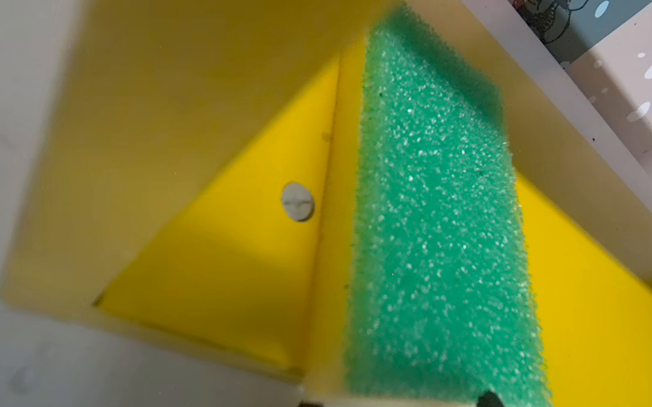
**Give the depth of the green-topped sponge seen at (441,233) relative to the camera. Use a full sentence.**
Seen from the camera, the green-topped sponge seen at (441,233) lies at a depth of 10.5 cm.

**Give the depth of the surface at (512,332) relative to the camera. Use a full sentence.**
Seen from the camera, the surface at (512,332) lies at a depth of 10.8 cm.

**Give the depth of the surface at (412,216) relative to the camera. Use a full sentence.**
Seen from the camera, the surface at (412,216) lies at a depth of 10.1 cm.

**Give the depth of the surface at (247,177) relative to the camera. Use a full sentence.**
Seen from the camera, the surface at (247,177) lies at a depth of 10.4 cm.

